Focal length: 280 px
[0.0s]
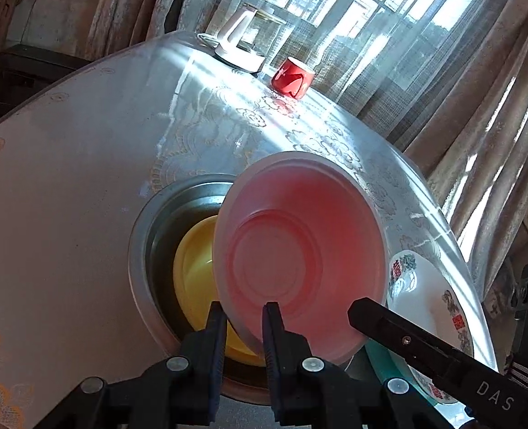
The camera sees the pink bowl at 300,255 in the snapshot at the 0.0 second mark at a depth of 7.4 inches.
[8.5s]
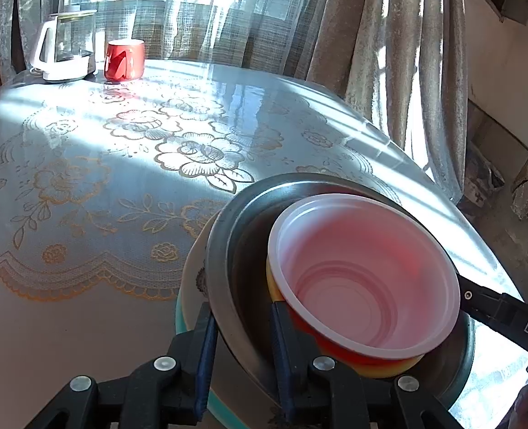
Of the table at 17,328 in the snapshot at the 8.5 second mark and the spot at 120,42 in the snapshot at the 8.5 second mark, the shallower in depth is the table at 17,328 in the snapshot at the 8.5 second mark.
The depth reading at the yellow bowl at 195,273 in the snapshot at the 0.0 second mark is 6.8 inches.
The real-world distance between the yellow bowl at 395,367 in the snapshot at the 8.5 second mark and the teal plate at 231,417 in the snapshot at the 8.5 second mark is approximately 3.2 inches.
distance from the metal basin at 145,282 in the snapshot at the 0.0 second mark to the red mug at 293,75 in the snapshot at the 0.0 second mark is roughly 24.0 inches
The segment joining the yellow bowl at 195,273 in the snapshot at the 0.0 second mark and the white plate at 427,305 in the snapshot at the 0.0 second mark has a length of 12.4 inches.
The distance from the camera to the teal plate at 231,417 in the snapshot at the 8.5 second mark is 3.9 inches.
